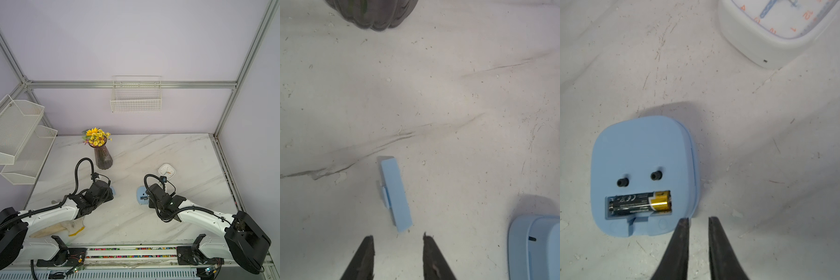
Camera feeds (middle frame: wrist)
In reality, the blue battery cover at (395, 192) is 0.7 inches wide.
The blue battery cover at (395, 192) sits 5.9 inches from the camera.
